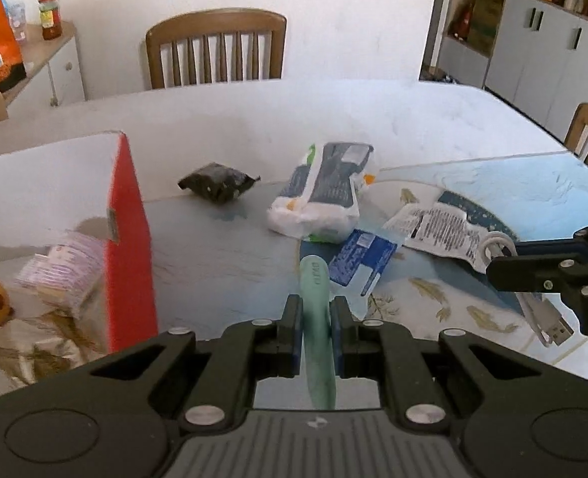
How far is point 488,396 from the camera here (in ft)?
0.20

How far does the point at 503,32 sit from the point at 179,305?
8.983 feet

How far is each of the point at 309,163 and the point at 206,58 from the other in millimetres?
903

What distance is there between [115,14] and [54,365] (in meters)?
1.14

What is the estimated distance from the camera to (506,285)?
6.81 inches

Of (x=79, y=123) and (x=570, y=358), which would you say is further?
(x=79, y=123)

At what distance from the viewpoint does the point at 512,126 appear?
0.58 m

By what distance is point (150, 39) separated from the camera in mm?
906

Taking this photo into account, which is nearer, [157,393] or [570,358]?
[157,393]

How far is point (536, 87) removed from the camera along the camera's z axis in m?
1.91

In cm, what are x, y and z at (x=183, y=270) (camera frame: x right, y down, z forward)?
(-9.5, 2.7, 31.5)

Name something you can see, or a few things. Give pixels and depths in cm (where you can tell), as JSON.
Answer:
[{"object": "red box", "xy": [129, 242]}, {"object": "small black packet", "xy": [217, 181], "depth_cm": 35.4}, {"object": "printed white packet", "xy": [445, 226], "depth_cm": 34.3}, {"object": "blue packet", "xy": [362, 264], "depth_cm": 31.1}]

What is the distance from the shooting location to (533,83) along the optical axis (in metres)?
1.93

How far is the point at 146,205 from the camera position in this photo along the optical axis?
14.68 inches

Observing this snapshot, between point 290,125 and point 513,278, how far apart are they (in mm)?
399

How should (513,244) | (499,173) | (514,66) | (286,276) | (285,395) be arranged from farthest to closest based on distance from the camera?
(514,66), (499,173), (286,276), (285,395), (513,244)

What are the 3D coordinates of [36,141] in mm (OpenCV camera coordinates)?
(-390, -137, 457)

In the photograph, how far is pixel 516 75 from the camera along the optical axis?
204.3cm
